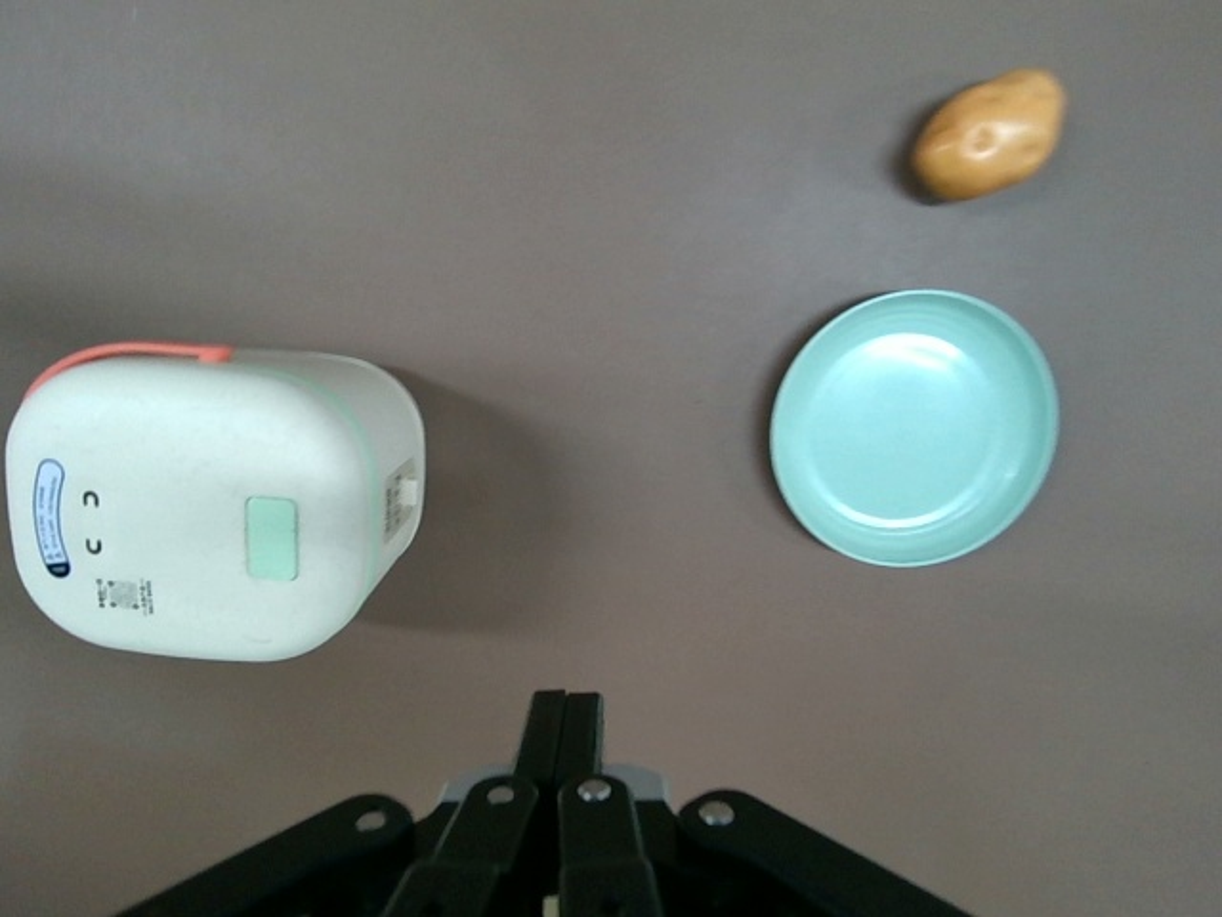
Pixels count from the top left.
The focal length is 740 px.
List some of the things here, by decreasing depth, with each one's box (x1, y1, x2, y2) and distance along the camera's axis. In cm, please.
- turquoise plate: [771, 290, 1058, 567]; 52.9 cm
- brown potato: [911, 69, 1065, 201]; 44.5 cm
- white portable speaker: [6, 342, 426, 661]; 36.9 cm

